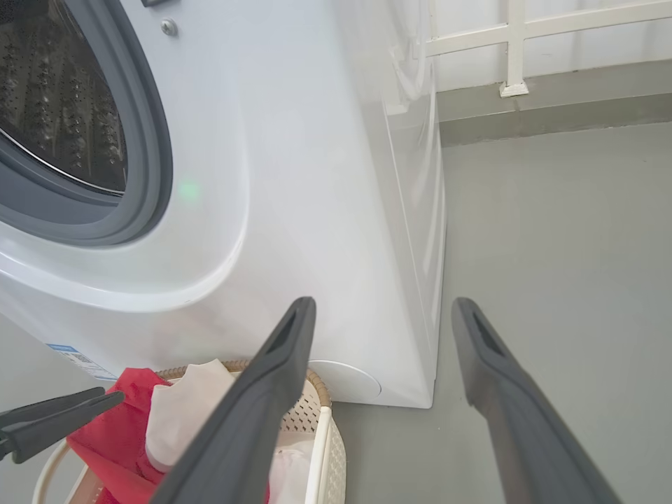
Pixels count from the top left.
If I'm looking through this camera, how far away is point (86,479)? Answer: 14.3 in
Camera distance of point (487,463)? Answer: 13.7 in
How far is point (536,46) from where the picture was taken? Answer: 33.3 in
